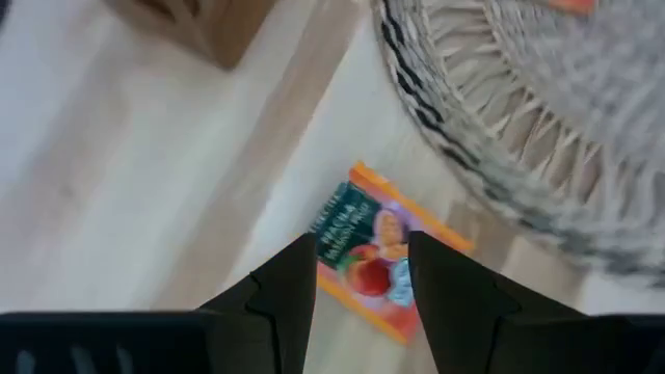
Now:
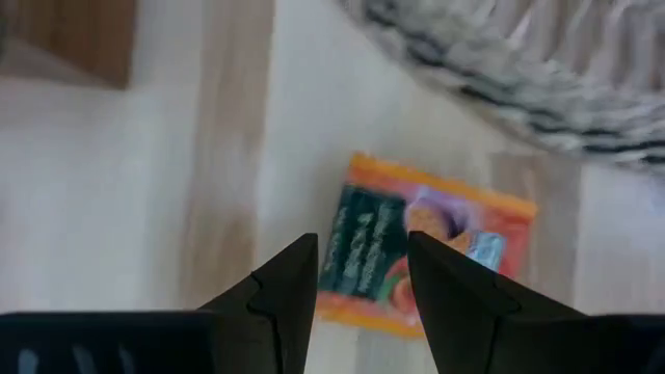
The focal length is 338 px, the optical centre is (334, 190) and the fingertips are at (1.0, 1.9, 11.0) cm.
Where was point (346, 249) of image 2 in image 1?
[328, 224]
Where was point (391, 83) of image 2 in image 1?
[400, 128]
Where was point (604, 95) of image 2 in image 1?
[544, 189]
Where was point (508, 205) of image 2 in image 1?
[453, 238]
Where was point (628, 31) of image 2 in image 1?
[572, 154]
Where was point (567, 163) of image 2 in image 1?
[505, 228]
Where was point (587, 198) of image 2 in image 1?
[512, 261]
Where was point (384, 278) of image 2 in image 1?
[347, 256]
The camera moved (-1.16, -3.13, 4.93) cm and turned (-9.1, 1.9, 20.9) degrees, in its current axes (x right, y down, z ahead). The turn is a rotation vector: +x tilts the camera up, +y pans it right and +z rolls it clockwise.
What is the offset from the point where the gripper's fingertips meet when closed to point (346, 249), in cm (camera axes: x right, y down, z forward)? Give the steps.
In image 1: (328, 224)
Lens distortion: small
Without the rotation = (328, 224) rotated by (9.1, -1.9, -20.9) degrees = (320, 173)
Disparity in y = 173 - 249 = -76 px
Pixels from centre = 173 - 190 = -17 px
Depth = (focal length × move down - pixels from centre × move ahead) / disparity = (338 × (-3.13) - (-17) × 4.93) / (-76) = (-1057.94 - (-83.81)) / (-76) = -974.13 / (-76) = 12.8 cm
Right of the camera = (x - centre x) × depth / focal length = (346 - 334) × 12.8 / 338 = 0.5 cm
Down from the camera = (y - centre y) × depth / focal length = (249 - 190) × 12.8 / 338 = 2.2 cm
Offset = (right, down, depth) - fingertips = (0.5, 2.2, 12.8) - (1.0, 1.9, 11.0) = (-0.5, 0.3, 1.8) cm
Would closing now pinch that exact spot? no
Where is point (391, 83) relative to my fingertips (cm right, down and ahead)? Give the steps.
In image 1: (400, 128)
Lens distortion: small
Without the rotation = (400, 128) rotated by (9.1, -1.9, -20.9) degrees = (354, 53)
Disparity in x = 354 - 391 = -37 px
Pixels from centre = 354 - 334 = 20 px
Depth = (focal length × move right - pixels from centre × move ahead) / disparity = (338 × (-1.16) - 20 × 4.93) / (-37) = (-392.08 - 98.6) / (-37) = -490.68 / (-37) = 13.3 cm
Right of the camera = (x - centre x) × depth / focal length = (391 - 334) × 13.3 / 338 = 2.2 cm
Down from the camera = (y - centre y) × depth / focal length = (83 - 190) × 13.3 / 338 = -4.2 cm
Offset = (right, down, depth) - fingertips = (2.2, -4.2, 13.3) - (1.0, 1.9, 11.0) = (1.2, -6.1, 2.3) cm
Would closing now pinch that exact spot? no
